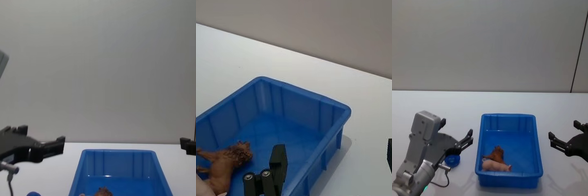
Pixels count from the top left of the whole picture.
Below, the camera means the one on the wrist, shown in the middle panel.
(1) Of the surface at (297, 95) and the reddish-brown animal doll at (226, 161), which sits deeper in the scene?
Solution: surface at (297, 95)
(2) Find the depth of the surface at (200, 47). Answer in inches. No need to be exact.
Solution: 27
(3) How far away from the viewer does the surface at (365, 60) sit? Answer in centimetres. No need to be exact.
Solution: 55
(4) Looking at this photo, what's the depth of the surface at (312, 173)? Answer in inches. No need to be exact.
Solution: 12
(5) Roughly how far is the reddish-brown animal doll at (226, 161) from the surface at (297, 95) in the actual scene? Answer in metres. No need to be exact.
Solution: 0.14
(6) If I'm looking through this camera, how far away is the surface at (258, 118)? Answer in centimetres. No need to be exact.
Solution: 44
